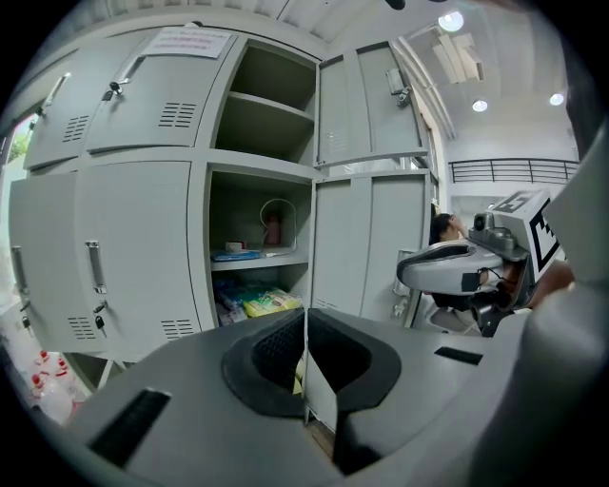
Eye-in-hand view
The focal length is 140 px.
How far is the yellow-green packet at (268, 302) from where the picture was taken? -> about 17.2 in
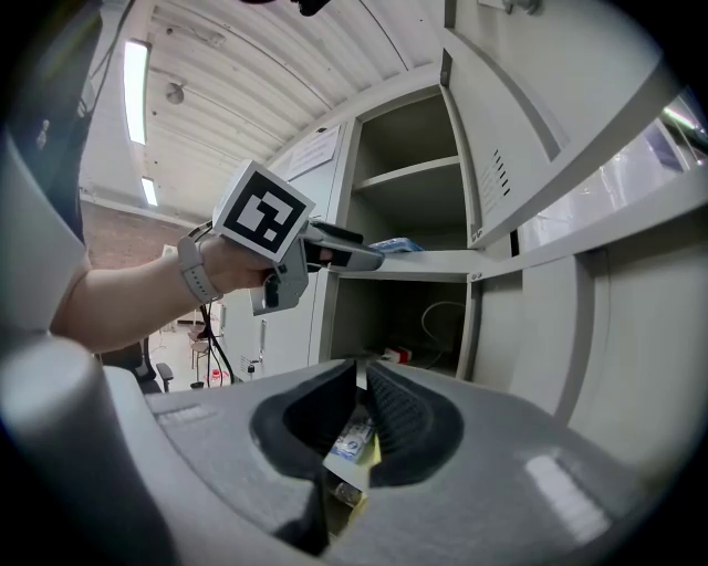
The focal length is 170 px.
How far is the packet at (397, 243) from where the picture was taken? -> about 9.1 in
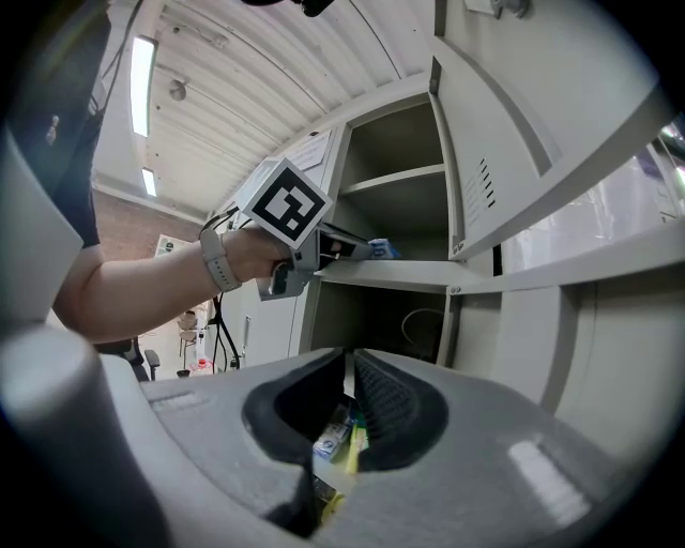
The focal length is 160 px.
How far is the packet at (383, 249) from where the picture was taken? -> about 10.6 in
